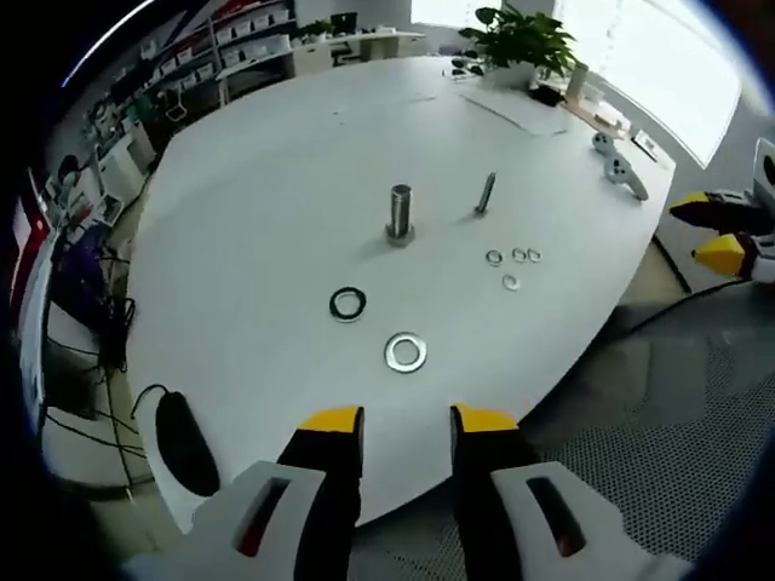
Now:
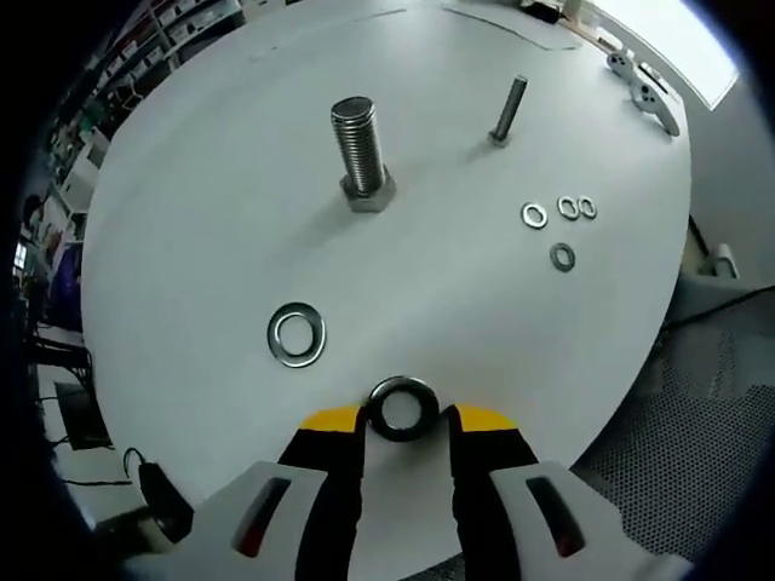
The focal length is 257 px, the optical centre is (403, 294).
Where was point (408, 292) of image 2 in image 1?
[416, 290]
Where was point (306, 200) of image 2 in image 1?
[363, 234]
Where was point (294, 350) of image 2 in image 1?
[346, 313]
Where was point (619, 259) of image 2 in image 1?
[557, 287]
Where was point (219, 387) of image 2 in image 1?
[283, 333]
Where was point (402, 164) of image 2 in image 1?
[421, 221]
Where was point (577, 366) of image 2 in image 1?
[518, 346]
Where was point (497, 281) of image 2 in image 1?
[467, 290]
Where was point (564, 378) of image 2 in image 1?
[509, 352]
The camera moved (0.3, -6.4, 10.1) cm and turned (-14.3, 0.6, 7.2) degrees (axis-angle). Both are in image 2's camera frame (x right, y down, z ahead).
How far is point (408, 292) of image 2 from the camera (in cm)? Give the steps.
Same point in image 1: (416, 290)
Lens distortion: small
With the camera's turn undone = (416, 290) rotated by (14.3, -0.6, -7.2) degrees = (409, 223)
Disparity in y = 223 - 292 = -69 px
Pixels from centre = 223 - 294 = -71 px
Depth = (focal length × move down - pixels from centre × move ahead) / disparity = (257 × (-6.4) - (-71) × 10.1) / (-69) = (-1644.8 - (-717.1)) / (-69) = -927.7 / (-69) = 13.4 cm
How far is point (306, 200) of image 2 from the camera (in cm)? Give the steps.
Same point in image 1: (363, 234)
Lens distortion: too large to triangulate
Depth by eye ≈ 14.9 cm
